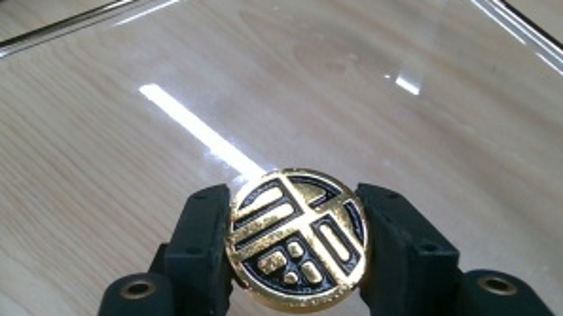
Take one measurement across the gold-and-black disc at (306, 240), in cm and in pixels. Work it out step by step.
Physical size ≈ 2.7 cm
Opposite edges: (226, 240), (366, 240)
Apparent size = 366 − 226 = 140 px
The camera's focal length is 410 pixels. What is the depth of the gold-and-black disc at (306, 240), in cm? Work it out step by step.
Distance from the camera = focal length × physical size / apparent size = 410 × 2.7 / 140 = 7.9 cm
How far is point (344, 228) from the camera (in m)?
0.081
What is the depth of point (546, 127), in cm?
18.9
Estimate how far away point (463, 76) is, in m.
0.202
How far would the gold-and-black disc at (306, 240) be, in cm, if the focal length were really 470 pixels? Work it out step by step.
Distance from the camera = focal length × physical size / apparent size = 470 × 2.7 / 140 = 9.1 cm
